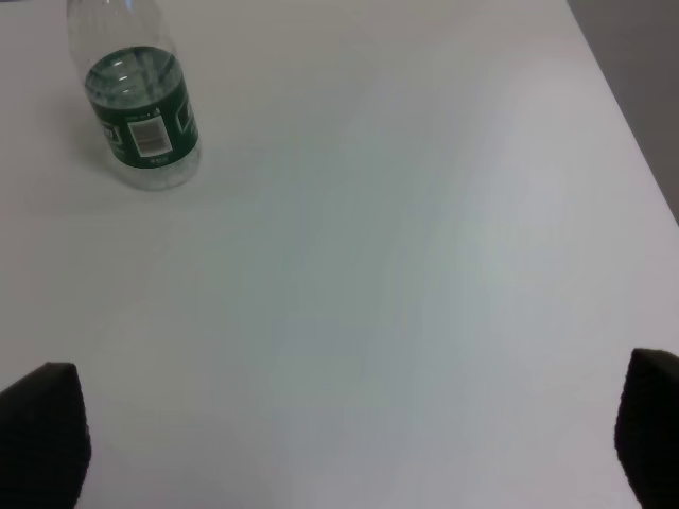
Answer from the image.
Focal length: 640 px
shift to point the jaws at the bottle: 127 millimeters left, then 41 millimeters up
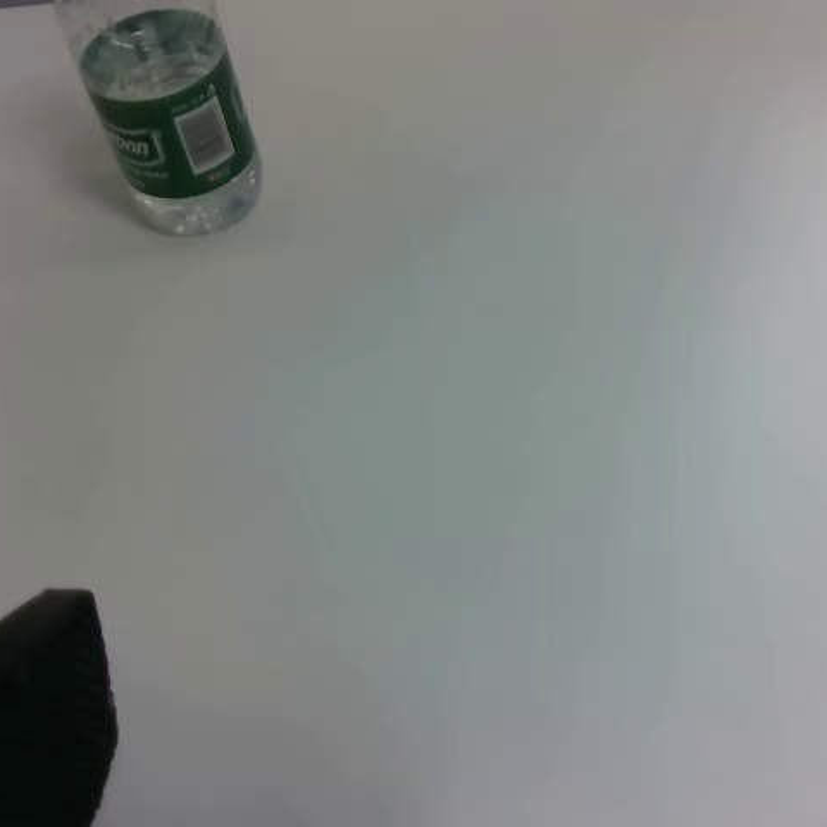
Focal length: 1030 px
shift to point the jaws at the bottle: 133 millimeters left, then 41 millimeters up
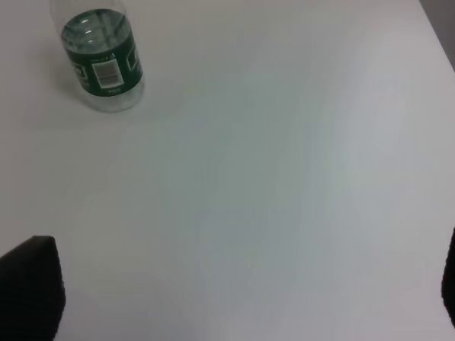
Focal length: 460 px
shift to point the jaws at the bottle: 127 millimeters left, then 41 millimeters up
